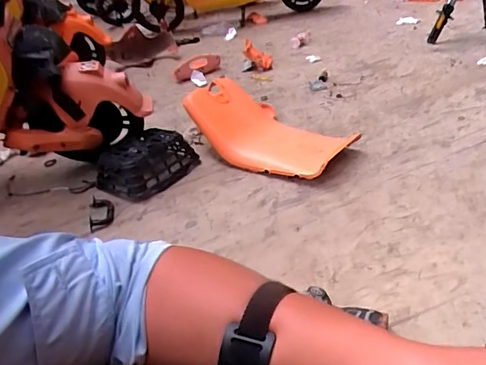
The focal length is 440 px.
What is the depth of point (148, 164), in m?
1.550
